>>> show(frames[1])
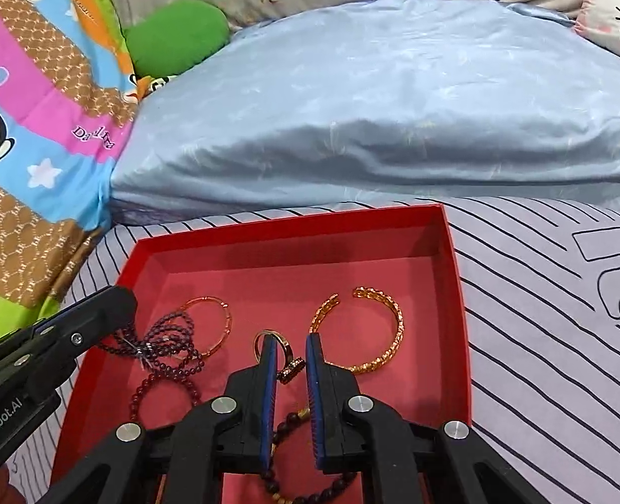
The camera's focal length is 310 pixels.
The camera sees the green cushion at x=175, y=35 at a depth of 28 inches.
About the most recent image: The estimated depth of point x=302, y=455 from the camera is 6 inches.
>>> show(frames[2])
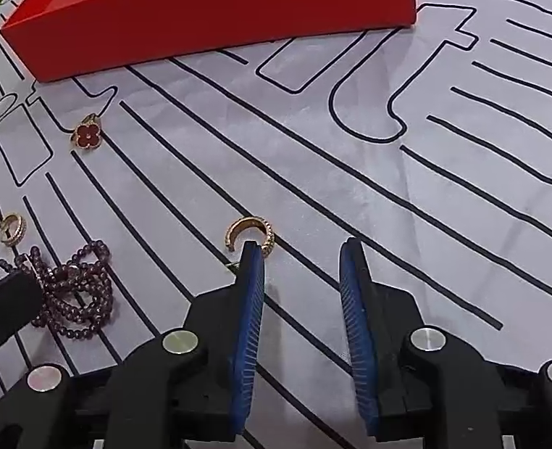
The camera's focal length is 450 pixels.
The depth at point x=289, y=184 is 7 inches.
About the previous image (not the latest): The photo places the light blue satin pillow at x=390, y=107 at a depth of 12 inches.
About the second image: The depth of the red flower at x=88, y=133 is 8 inches.
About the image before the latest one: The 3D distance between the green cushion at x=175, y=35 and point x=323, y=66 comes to 25 inches.
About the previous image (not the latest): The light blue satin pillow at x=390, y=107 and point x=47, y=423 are 19 inches apart.
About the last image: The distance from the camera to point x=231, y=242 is 6 inches.
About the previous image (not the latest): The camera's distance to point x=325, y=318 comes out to 8 inches.
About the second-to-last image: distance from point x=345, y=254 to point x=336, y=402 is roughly 6 inches
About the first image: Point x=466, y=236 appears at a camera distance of 8 inches.
